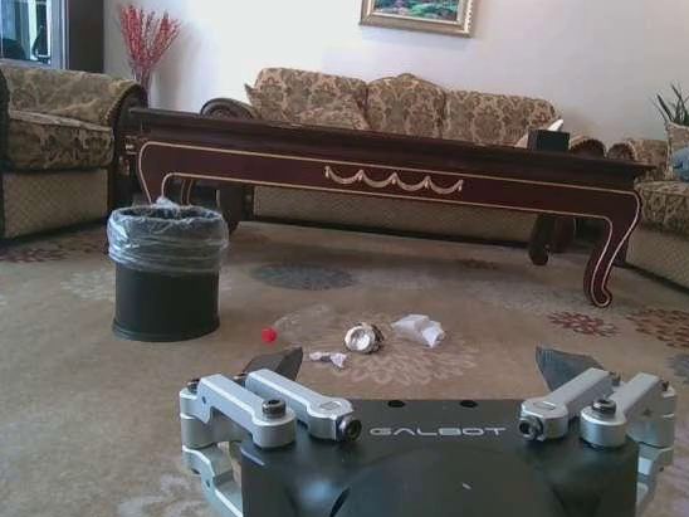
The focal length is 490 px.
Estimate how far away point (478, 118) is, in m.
3.312
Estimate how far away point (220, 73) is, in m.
3.555
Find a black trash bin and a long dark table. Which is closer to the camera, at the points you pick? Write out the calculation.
Black trash bin: pixel (165, 272), depth ≈ 101.7 cm
Long dark table: pixel (376, 165), depth ≈ 161.2 cm
Compare the depths: 101.7 < 161.2
Closer to the camera: black trash bin
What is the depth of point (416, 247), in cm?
254.0
